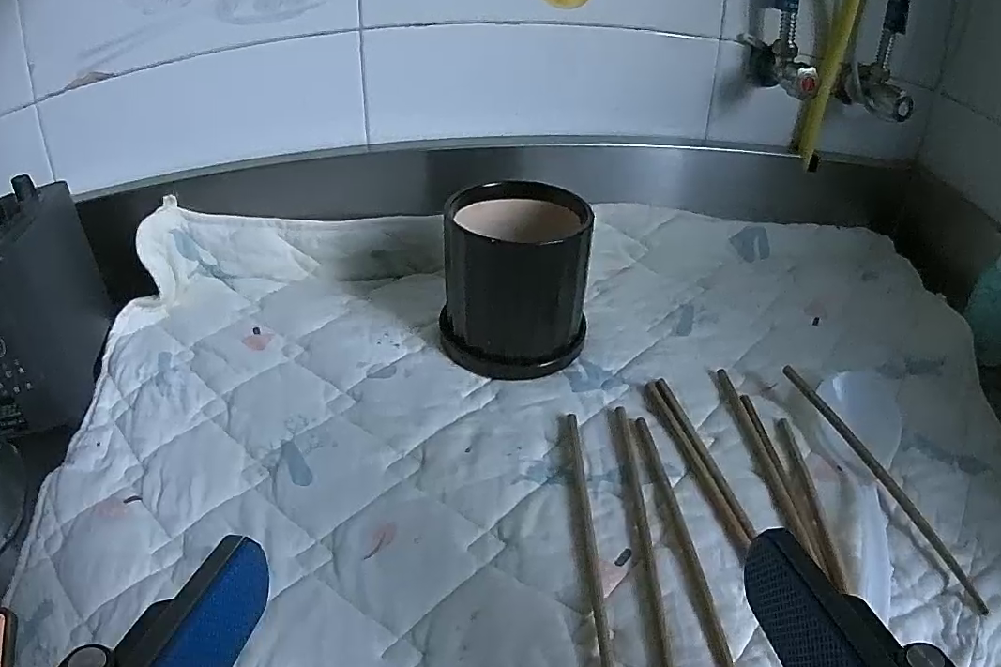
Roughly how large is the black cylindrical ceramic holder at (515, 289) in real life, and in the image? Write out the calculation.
True size ≈ 15.4 cm
Edges: (512, 380), (519, 180)
Size in pixels = √((519 - 512)² + (380 - 180)²) = 200 px
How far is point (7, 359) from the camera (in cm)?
30.5
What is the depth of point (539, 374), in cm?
41.7
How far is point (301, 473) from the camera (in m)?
0.343
